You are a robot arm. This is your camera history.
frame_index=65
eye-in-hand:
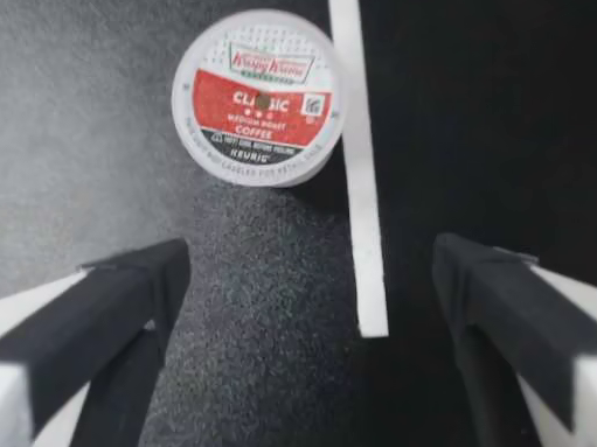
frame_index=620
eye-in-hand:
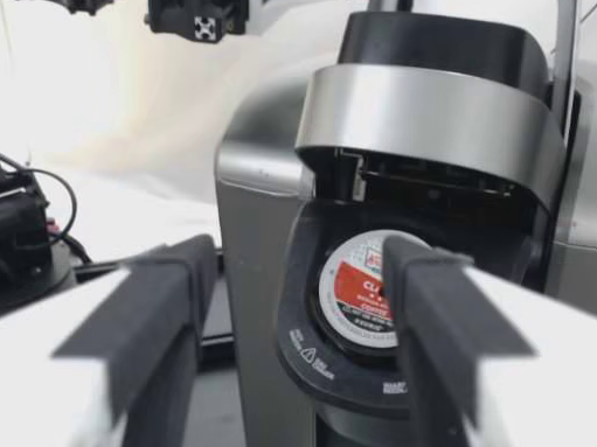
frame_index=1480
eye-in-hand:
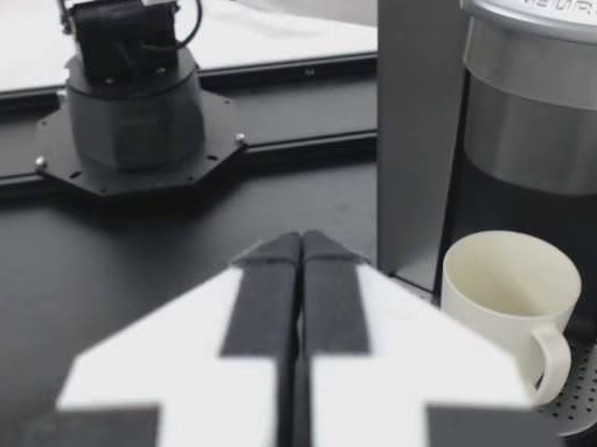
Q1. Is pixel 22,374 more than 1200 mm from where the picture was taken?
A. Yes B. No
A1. B

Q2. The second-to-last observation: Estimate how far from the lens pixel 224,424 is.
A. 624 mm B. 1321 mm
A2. A

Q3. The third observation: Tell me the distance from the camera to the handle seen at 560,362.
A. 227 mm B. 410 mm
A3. B

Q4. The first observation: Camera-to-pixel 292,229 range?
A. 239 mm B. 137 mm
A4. A

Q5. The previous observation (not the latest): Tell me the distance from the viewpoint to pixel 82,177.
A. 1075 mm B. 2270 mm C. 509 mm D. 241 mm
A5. A

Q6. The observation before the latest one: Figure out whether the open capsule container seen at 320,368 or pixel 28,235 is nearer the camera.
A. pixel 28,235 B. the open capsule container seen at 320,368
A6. B

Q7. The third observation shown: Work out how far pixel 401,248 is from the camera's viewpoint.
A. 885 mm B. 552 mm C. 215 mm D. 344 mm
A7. B

